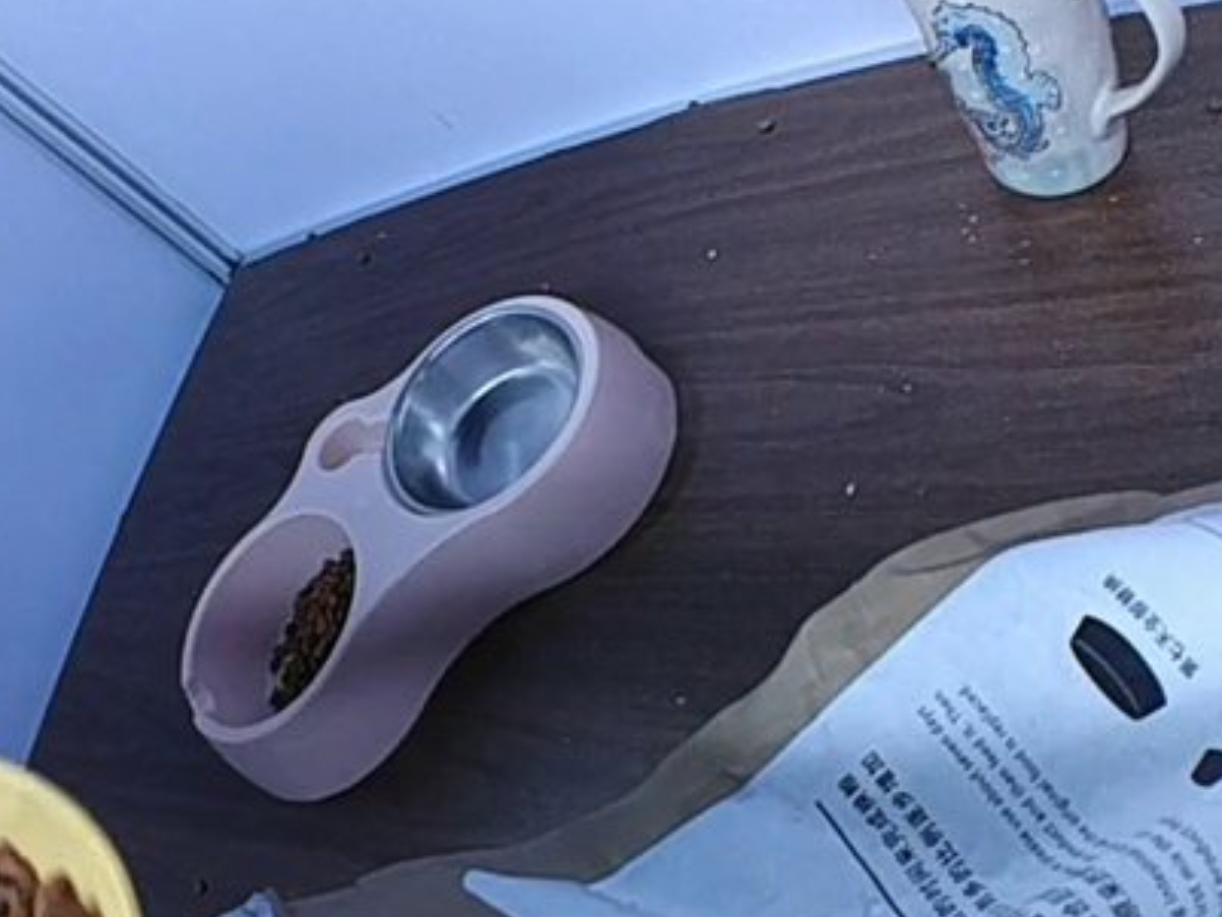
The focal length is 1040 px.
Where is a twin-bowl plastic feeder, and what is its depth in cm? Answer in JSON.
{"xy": [525, 412], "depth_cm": 53.1}
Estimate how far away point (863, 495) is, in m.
0.401
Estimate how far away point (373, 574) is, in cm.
48.9
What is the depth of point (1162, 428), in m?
0.327
